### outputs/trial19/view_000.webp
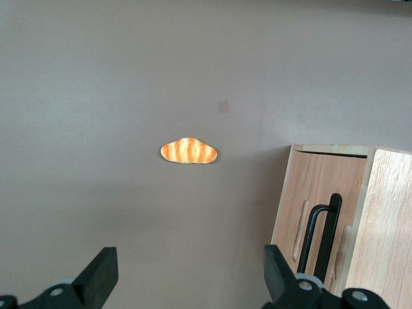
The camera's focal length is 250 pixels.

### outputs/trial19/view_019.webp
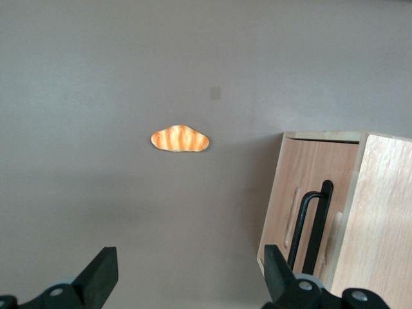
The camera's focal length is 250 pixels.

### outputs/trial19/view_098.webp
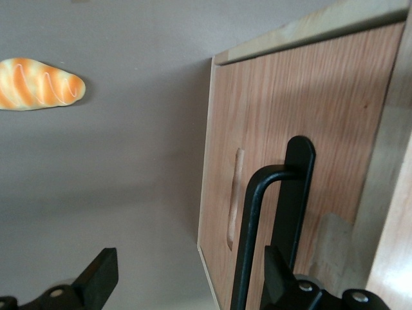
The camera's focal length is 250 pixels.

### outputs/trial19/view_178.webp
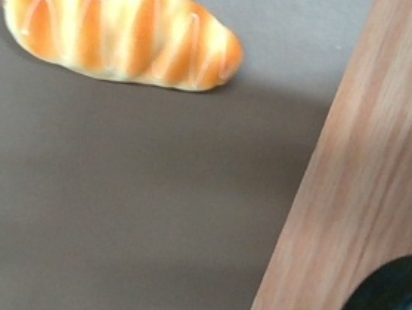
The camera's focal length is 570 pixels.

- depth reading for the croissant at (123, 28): 0.301 meters.
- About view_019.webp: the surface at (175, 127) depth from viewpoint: 0.585 meters.
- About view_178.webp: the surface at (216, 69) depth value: 0.332 meters.
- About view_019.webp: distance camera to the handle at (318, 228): 0.373 meters.
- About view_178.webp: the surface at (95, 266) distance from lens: 0.364 meters.
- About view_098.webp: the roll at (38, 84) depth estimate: 0.310 meters.
